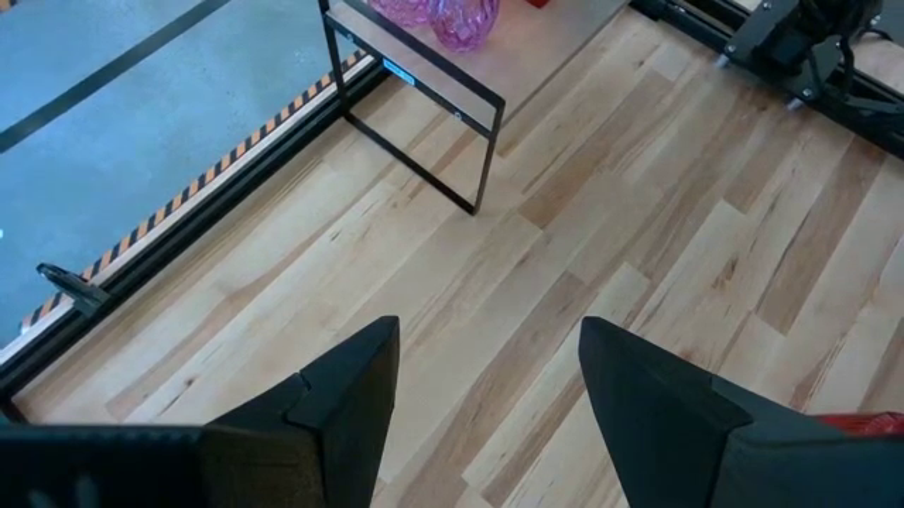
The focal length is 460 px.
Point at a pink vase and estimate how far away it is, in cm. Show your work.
Position in the image: (456, 35)
Endpoints: (432, 26), (492, 26)
Span in pixels = 492 - 432 = 60 px
True span ≈ 5.1 cm
Depth = focal length × true span / span in pixels = 460 × 5.1 / 60 = 39.1 cm
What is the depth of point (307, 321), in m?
0.46
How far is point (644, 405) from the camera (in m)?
0.08
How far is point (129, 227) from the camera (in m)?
1.40
